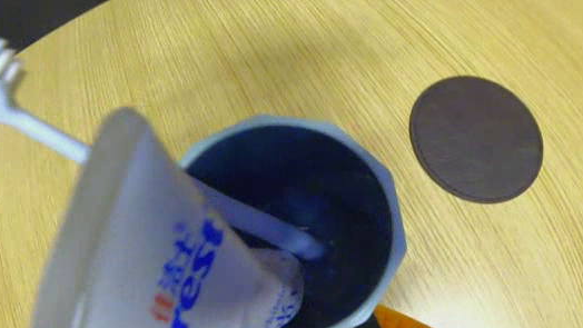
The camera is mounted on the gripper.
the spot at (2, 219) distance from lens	347 millimeters
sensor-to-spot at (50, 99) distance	373 millimeters
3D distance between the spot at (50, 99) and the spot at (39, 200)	148 millimeters
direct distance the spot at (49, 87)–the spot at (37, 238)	221 millimeters
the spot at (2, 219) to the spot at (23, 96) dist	193 millimeters
